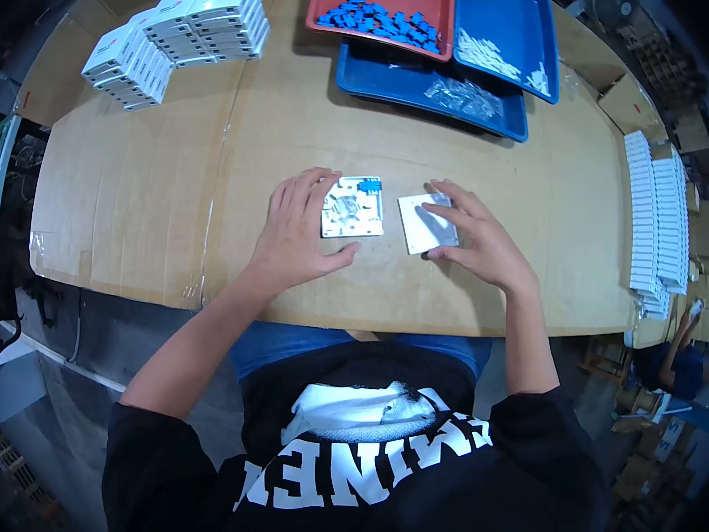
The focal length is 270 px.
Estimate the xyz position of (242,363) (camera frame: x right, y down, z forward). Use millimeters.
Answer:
(-195, 170, 427)

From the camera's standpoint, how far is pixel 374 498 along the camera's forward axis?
0.202 metres

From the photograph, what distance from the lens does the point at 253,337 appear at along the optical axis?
427 millimetres

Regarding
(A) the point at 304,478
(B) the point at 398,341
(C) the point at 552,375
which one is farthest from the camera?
(B) the point at 398,341

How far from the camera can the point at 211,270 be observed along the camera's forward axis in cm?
37.7

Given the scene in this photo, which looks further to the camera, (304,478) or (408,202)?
(408,202)

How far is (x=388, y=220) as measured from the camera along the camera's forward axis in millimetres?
405

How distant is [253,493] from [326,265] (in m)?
0.284

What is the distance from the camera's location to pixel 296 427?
12.53 inches

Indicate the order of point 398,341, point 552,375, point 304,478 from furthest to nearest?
point 398,341 > point 552,375 > point 304,478

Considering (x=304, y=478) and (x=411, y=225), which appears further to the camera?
(x=411, y=225)

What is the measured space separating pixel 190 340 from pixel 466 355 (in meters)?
0.463

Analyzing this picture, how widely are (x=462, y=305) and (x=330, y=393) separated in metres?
0.253

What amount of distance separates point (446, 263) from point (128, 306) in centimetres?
124.5

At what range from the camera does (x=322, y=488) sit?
209 mm

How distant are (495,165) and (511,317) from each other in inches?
10.79

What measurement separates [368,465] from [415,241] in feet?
1.033

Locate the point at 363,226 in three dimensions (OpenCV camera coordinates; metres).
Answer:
(0.014, -0.058, 0.398)

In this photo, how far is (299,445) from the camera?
242 millimetres

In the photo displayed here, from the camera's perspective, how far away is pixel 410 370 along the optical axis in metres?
0.421

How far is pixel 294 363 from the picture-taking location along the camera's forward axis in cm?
41.2

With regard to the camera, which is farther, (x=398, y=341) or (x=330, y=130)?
(x=398, y=341)

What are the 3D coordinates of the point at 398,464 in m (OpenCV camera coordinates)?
(0.053, 0.229, 0.253)
